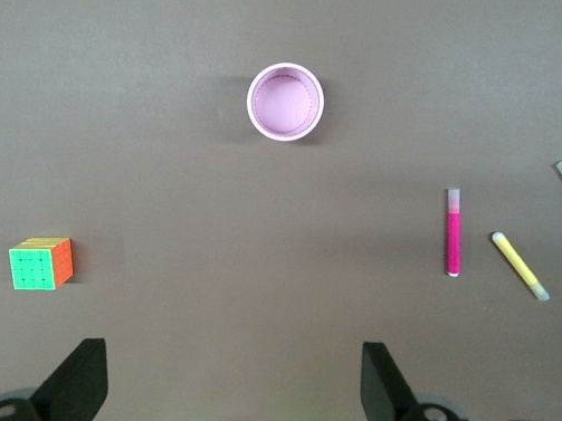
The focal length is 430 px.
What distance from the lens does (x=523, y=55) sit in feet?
1.955

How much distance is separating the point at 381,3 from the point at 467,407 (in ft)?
2.072

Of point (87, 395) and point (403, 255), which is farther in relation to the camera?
point (403, 255)

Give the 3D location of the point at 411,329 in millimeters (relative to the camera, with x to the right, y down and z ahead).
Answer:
(202, 185, 682)

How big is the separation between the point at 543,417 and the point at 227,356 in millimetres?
521

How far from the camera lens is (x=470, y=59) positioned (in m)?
0.596

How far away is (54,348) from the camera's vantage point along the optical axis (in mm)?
676

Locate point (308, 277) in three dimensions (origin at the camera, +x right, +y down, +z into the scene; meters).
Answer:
(0.042, 0.101, 0.660)

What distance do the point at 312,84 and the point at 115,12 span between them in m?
0.290

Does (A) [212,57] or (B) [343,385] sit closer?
(A) [212,57]

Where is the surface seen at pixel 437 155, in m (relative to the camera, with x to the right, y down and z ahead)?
(0.222, -0.078, 0.624)

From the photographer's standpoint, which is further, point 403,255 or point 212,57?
point 403,255

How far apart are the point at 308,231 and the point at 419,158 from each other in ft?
0.623

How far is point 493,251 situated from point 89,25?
0.662m

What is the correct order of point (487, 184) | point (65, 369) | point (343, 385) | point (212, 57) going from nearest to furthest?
1. point (65, 369)
2. point (212, 57)
3. point (487, 184)
4. point (343, 385)

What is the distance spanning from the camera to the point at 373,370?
0.137 meters

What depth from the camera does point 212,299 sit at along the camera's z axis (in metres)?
0.664

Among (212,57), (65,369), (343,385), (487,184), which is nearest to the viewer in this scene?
(65,369)

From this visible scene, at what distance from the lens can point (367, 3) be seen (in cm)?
57.7

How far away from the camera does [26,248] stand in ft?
1.912

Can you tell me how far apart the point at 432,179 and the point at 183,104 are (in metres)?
0.371

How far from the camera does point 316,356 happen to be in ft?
2.260

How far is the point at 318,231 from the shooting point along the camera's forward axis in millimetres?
644
